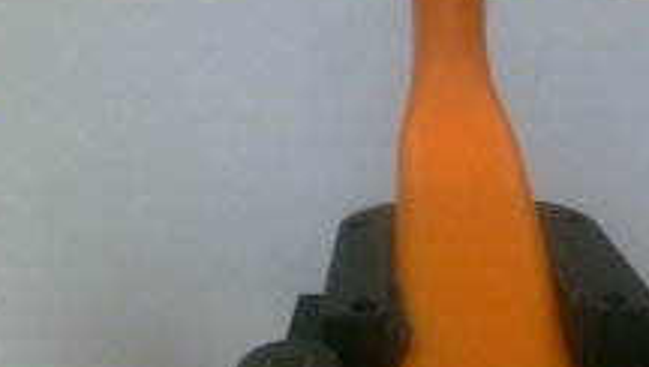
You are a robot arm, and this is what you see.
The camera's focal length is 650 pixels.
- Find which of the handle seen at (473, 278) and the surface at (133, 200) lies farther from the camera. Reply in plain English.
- Of the handle seen at (473, 278) and the surface at (133, 200), the camera is farther from the surface at (133, 200).
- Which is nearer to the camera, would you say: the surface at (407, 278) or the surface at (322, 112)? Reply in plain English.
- When the surface at (407, 278) and the surface at (322, 112) are compared by distance to the camera, the closer is the surface at (407, 278).
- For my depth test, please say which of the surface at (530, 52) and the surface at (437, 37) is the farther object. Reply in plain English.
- Of the two, the surface at (530, 52) and the surface at (437, 37), the farther is the surface at (530, 52).
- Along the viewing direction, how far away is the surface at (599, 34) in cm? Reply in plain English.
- The estimated depth of the surface at (599, 34) from the camera is 28 centimetres.
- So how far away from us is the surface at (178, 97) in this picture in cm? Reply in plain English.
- The surface at (178, 97) appears at a camera distance of 26 centimetres.
